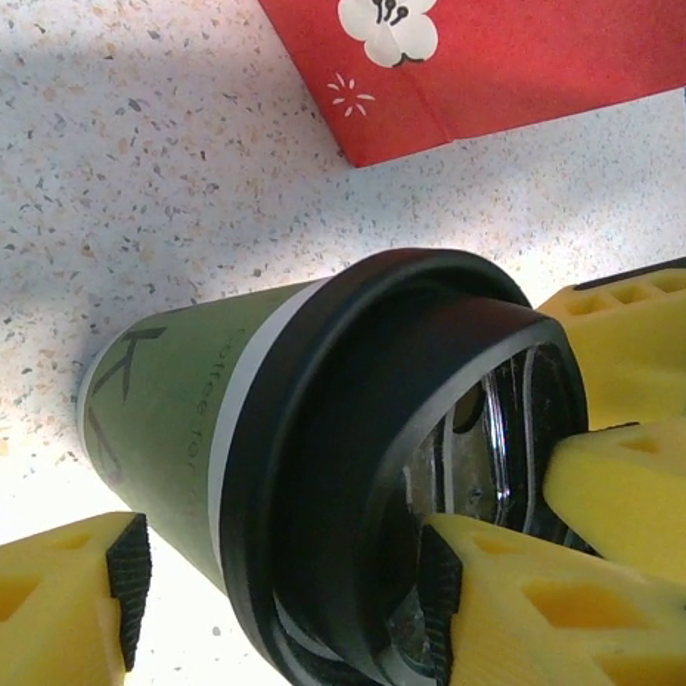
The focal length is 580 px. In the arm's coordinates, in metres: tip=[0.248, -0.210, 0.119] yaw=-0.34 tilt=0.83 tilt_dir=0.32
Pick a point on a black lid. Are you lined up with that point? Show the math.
Black lid: at (390, 465)
Spot straight below the gripper: (280, 542)
Error right in the picture ≈ 0.003 m
Error up in the picture ≈ 0.015 m
Picture right, in the arm's axes = (cos(yaw), sin(yaw)) = (cos(-0.34), sin(-0.34)) = (0.943, -0.333)
Picture up, in the arm's axes = (-sin(yaw), cos(yaw)) = (0.333, 0.943)
Move = error right × picture right + error up × picture up = 0.003 × (0.943, -0.333) + 0.015 × (0.333, 0.943) = (0.008, 0.013) m
New position = tip + move = (0.248, -0.210) + (0.008, 0.013) = (0.256, -0.197) m
Length of the move = √(0.008² + 0.013²) = 0.015 m
Lined up (within 0.02 m)? 0.015 < 0.02, so yes
